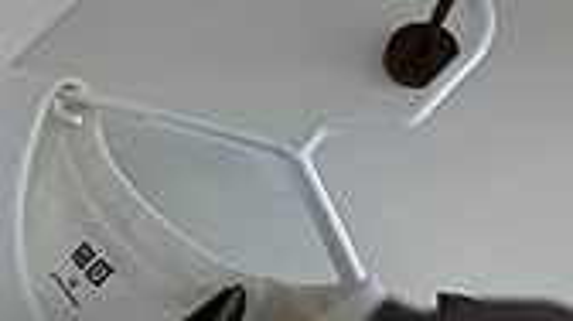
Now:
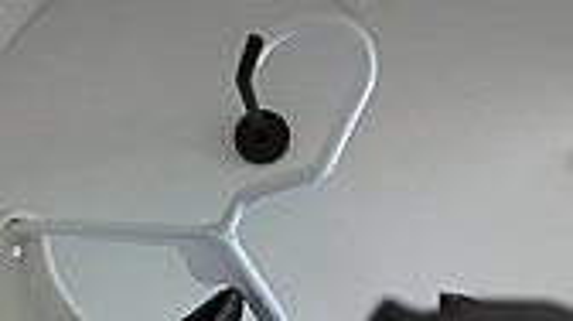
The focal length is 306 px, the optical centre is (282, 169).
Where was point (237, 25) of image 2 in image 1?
out of view
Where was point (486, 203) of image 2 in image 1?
out of view
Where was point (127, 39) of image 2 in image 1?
out of view
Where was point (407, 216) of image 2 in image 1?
out of view
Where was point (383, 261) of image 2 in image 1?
out of view
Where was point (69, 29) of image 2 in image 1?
out of view
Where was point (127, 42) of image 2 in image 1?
out of view
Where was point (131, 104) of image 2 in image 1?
out of view
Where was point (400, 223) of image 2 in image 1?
out of view
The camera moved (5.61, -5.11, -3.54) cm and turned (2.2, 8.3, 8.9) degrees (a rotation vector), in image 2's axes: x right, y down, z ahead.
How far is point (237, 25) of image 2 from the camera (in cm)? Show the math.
Same point in image 1: out of view, so can't triangulate
Depth: about 23.9 cm
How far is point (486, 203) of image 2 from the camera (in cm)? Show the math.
Same point in image 1: out of view, so can't triangulate
Depth: about 19.6 cm
